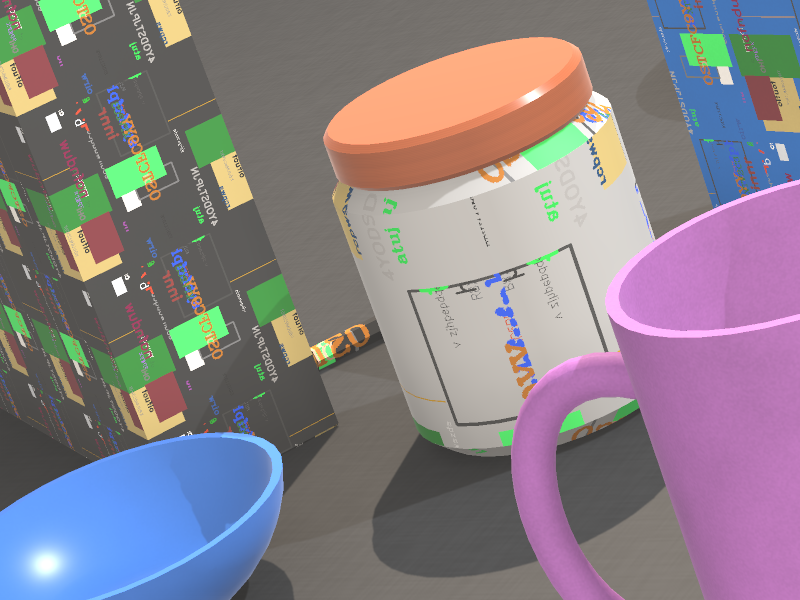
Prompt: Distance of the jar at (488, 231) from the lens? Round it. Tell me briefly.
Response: Around 31 inches.

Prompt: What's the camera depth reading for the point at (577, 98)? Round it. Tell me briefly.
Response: That's 32 inches.

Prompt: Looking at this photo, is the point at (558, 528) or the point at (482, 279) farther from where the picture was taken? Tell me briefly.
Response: The point at (482, 279) is further.

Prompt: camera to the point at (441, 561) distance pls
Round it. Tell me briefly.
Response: About 31 inches from the camera.

